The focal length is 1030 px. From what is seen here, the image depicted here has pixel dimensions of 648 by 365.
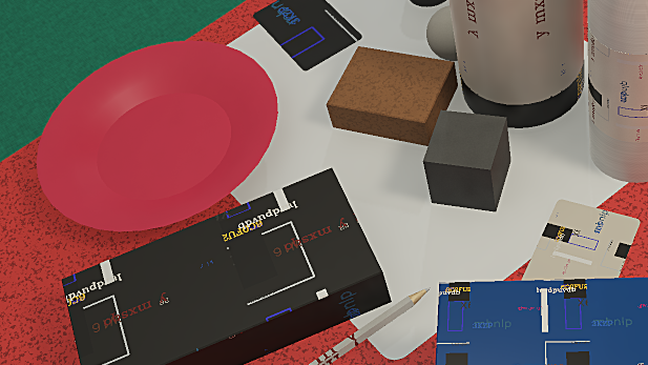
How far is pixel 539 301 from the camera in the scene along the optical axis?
543mm

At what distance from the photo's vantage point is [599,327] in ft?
1.725

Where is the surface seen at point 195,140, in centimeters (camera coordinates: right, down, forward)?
(-9.4, -3.1, 76.0)

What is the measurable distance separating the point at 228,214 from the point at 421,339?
0.150m

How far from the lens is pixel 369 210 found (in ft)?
2.266

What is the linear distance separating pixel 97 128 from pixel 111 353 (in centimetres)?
22.3

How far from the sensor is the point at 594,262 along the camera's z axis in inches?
24.72

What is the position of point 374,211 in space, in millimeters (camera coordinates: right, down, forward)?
(34, 20, 689)

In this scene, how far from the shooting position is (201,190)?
720 millimetres

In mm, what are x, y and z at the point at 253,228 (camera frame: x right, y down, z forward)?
(-45, 29, 657)

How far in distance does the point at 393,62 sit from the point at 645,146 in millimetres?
192

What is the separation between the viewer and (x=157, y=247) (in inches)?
26.14

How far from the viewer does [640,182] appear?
659 millimetres

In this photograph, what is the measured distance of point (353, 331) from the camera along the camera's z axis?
63.5 cm

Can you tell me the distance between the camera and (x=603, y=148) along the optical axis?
0.652 metres
